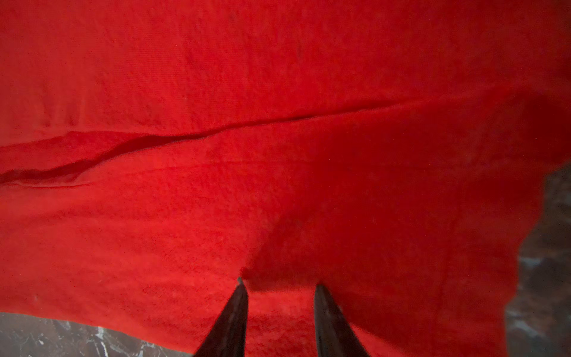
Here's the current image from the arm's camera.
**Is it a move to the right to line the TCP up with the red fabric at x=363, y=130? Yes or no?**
Yes

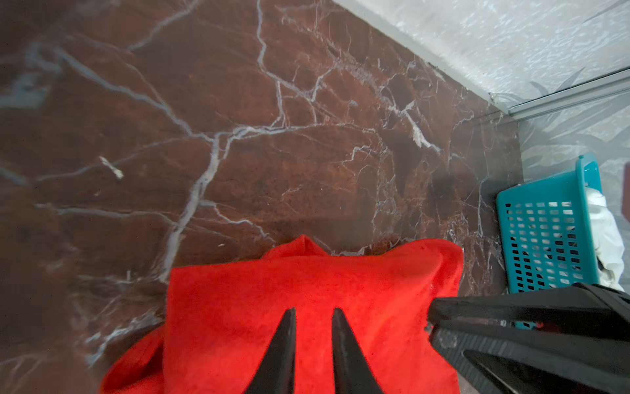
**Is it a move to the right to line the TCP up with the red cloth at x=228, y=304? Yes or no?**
No

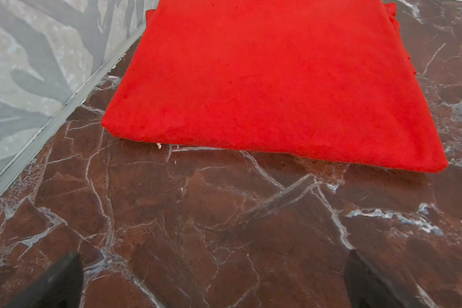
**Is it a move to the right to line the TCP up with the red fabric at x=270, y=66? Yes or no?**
Yes

